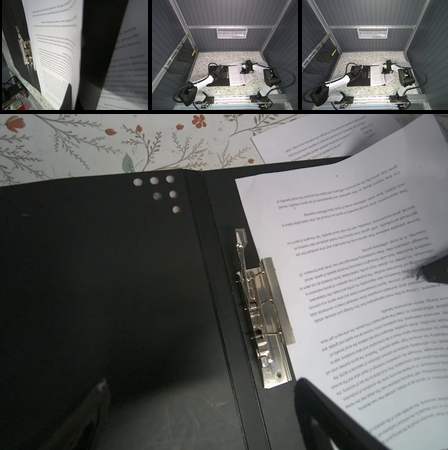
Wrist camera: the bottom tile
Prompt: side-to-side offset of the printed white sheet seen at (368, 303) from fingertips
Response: Right: 17.8 centimetres.

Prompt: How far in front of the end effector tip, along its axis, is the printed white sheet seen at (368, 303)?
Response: 10.4 centimetres.

